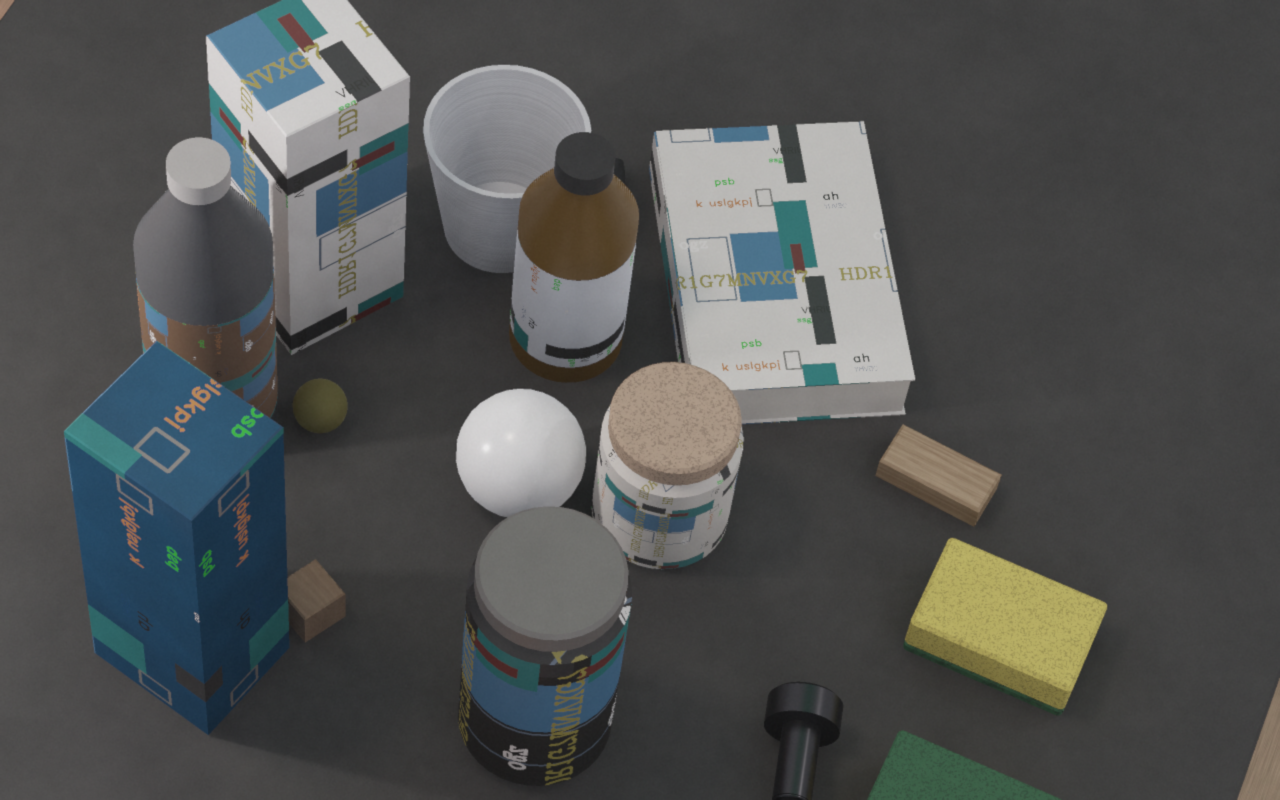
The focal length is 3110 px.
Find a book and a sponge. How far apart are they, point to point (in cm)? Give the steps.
Book: pixel (782, 269), depth ≈ 167.1 cm
Sponge: pixel (1004, 626), depth ≈ 156.8 cm
Difference in the image plane ≈ 21.4 cm
Depth difference = 167.1 − 156.8 = 10.3 cm
Total distance = √(difference in the image plane² + depth difference²) = √(21.4² + 10.3²) = 23.7 cm
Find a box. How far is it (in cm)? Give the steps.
Position in the image: (182, 534)
Opposite edges: (81, 552), (285, 523)
Apparent size = √((285 − 81)² + (552 − 523)²) = 206 px
Real size ≈ 9.8 cm
Distance = focal length × real size ÷ apparent size = 3110 × 9.8 ÷ 206 = 148.0 cm
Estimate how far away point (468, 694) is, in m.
1.490
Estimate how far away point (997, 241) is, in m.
1.736
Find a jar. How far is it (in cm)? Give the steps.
Position in the image: (543, 645)
Opposite edges: (463, 640), (623, 652)
Apparent size = √((623 − 463)² + (652 − 640)²) = 160 px
Real size ≈ 7.5 cm
Distance = focal length × real size ÷ apparent size = 3110 × 7.5 ÷ 160 = 145.8 cm
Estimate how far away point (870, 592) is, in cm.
160.7
